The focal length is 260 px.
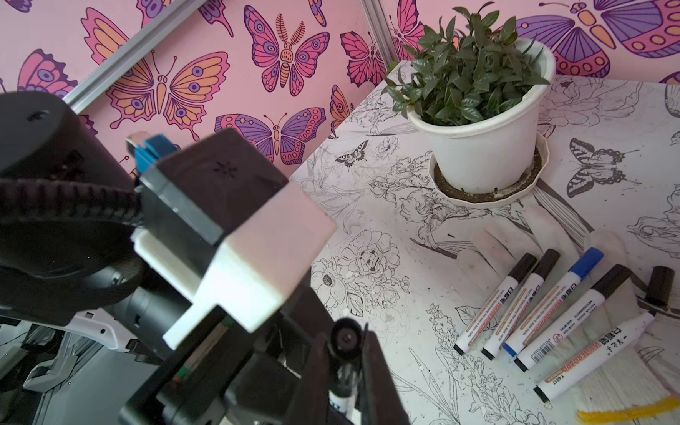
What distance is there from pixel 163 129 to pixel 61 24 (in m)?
0.207

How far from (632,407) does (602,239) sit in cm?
15.0

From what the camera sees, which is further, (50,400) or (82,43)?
(50,400)

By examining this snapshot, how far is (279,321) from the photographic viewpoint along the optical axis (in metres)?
0.128

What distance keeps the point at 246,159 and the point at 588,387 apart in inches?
13.46

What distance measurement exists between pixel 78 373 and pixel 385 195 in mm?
919

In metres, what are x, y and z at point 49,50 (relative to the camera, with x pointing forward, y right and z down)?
(0.449, -0.509, -0.265)

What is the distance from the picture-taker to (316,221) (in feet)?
0.255

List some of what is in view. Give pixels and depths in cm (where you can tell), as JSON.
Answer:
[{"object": "potted plant", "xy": [479, 136], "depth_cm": 29.5}, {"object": "loose black cap", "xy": [661, 286]}, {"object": "yellow cuff", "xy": [626, 414], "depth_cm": 22.0}]

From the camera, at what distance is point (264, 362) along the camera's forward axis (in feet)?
0.371

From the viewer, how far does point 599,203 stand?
1.021 ft

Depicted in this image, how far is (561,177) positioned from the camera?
1.143ft

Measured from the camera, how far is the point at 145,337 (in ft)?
0.443

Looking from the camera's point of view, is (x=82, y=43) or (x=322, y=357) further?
(x=82, y=43)

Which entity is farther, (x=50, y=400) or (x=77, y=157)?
(x=50, y=400)

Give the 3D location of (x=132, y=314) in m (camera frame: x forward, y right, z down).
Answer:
(0.135, -0.106, 0.049)

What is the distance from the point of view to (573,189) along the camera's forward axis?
334 mm

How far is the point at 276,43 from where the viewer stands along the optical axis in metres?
0.612
